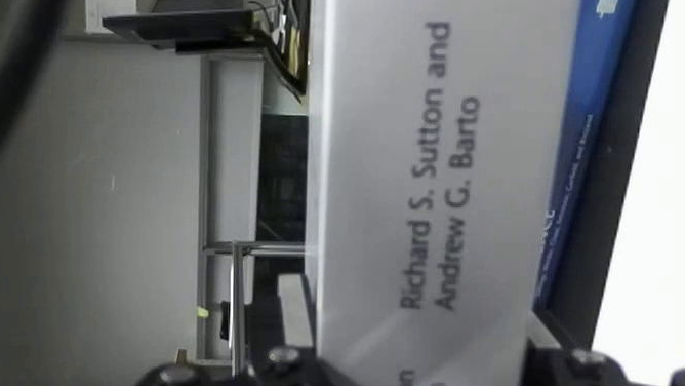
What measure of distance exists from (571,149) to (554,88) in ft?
1.02

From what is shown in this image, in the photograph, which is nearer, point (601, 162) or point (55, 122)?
point (601, 162)

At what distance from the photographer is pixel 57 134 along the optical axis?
429.6cm

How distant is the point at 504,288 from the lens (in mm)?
129

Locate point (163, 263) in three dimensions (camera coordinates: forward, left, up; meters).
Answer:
(4.608, 1.207, -0.473)

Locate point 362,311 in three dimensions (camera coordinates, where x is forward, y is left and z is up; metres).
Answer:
(0.128, -0.003, -0.022)

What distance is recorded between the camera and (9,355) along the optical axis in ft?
15.04

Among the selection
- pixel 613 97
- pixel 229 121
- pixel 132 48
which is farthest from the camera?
pixel 229 121

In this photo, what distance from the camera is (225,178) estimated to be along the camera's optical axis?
4.62 m

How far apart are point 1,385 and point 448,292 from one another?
5.28m

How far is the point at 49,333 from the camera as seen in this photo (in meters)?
4.59

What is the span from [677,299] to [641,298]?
0.03 m

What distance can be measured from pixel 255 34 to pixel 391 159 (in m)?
1.91

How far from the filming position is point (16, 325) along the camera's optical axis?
4.54 meters

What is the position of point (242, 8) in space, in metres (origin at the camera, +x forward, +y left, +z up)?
(1.848, 0.265, 0.481)

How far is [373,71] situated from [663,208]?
0.936 ft

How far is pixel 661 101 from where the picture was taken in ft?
1.20

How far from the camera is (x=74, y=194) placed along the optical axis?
4.40 metres

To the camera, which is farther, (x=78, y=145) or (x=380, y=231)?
(x=78, y=145)

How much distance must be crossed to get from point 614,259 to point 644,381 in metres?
0.07

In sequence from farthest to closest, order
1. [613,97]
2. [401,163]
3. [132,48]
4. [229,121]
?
[229,121], [132,48], [613,97], [401,163]

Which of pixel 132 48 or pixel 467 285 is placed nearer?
pixel 467 285

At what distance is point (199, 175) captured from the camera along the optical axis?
451.2 cm
